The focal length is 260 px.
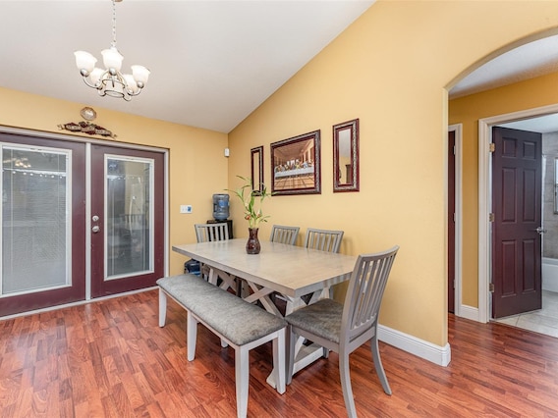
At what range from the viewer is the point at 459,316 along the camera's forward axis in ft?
9.18

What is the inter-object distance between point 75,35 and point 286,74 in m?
2.03

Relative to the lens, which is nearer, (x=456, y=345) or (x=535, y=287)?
(x=456, y=345)

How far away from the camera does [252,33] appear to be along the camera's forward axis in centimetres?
242

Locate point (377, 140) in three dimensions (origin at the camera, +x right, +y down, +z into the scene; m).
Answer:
(0.90, -0.62, 2.33)

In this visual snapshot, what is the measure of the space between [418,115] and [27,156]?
4.01 meters

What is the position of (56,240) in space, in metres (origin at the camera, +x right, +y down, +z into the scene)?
(-2.61, 0.37, 3.04)

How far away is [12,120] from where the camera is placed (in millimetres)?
2693

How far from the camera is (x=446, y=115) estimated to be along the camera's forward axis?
1941mm

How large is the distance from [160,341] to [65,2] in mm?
2782

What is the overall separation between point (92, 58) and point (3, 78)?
1.68 meters

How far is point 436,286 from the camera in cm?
199

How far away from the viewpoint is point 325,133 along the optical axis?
279cm

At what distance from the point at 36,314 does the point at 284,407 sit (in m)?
3.04

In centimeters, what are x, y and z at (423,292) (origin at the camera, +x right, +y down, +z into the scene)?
(118, 68, 207)

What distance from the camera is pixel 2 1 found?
185 centimetres

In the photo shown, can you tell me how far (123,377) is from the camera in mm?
1831

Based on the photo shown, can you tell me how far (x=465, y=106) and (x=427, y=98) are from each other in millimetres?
1163

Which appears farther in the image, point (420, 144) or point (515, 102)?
point (515, 102)

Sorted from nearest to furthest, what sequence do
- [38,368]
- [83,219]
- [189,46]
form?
[38,368] < [189,46] < [83,219]

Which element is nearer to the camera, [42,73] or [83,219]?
[42,73]

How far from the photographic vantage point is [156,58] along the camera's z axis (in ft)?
8.32

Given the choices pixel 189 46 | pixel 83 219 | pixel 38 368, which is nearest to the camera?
pixel 38 368
